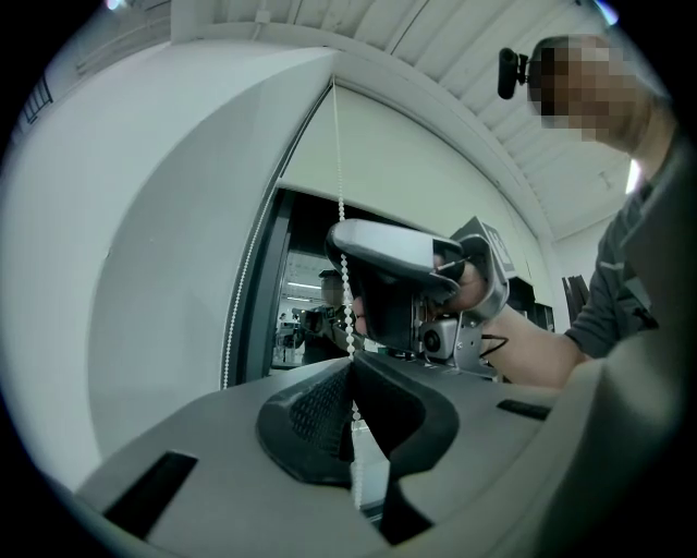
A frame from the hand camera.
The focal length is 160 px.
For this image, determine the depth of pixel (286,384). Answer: The distance from the camera to pixel (286,384) is 63 millimeters.
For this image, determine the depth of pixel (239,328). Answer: The distance from the camera to pixel (239,328) is 244 millimeters.
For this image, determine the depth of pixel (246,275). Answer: The distance from the camera to pixel (246,275) is 268 millimeters.
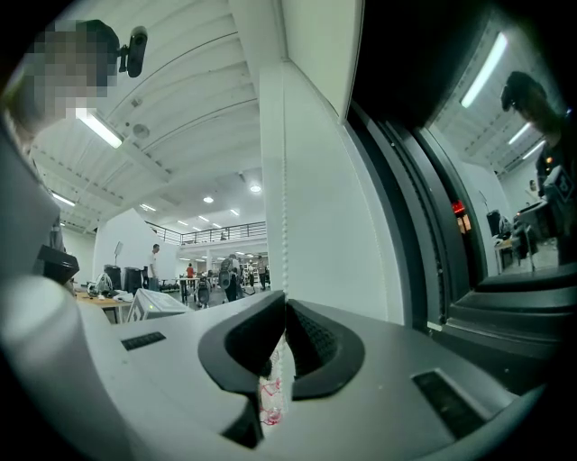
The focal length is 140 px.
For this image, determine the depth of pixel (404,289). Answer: The distance from the camera to pixel (404,289) is 194 millimeters.
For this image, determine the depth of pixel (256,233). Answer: The distance from the camera to pixel (256,233) is 3575 millimeters.
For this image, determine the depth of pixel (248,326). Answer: The distance from the camera to pixel (248,326) is 64 millimeters.
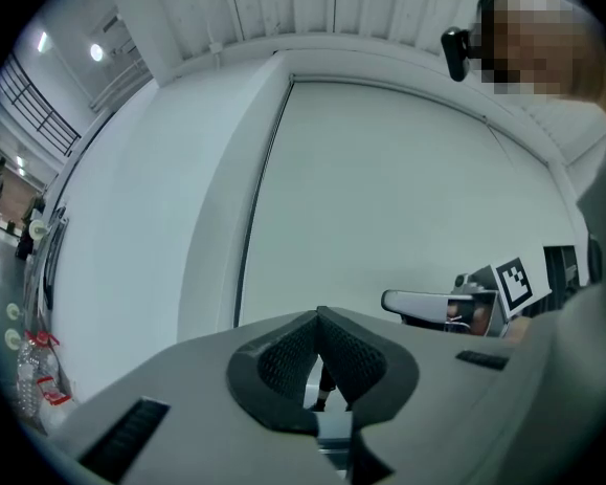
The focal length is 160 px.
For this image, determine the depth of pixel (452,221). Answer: The distance from the camera to pixel (452,221) is 445 millimeters.
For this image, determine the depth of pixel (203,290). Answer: The distance from the camera to pixel (203,290) is 318 millimeters.
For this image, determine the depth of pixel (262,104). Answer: The distance from the camera to pixel (262,104) is 485 millimeters.
